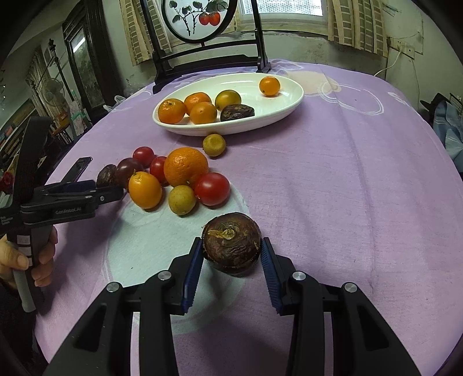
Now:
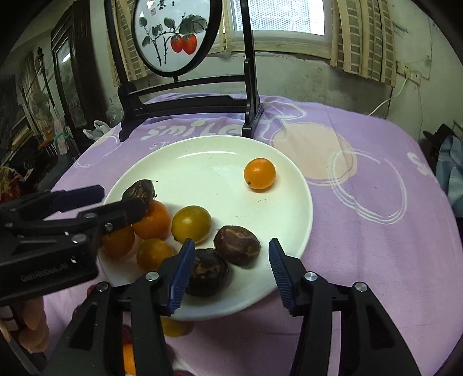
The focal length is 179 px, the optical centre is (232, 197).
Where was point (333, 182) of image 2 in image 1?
[322, 94]
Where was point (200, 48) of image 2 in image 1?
[223, 20]
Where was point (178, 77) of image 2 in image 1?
[205, 42]
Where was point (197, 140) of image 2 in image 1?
[224, 76]
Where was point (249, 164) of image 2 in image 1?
[262, 80]
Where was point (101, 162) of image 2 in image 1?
[140, 104]
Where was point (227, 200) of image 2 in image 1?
[249, 100]
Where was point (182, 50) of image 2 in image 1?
[209, 23]
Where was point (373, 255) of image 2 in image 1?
[355, 124]
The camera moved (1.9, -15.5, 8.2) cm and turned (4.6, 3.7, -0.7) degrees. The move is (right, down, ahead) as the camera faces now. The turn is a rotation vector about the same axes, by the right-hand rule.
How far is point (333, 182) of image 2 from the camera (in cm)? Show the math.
Match in image 1: (322, 94)
Lens distortion: too large to triangulate
Estimated depth ≈ 21.7 cm
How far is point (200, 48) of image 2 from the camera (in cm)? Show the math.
Match in image 1: (223, 20)
Lens distortion: too large to triangulate
Estimated depth ≈ 22.7 cm
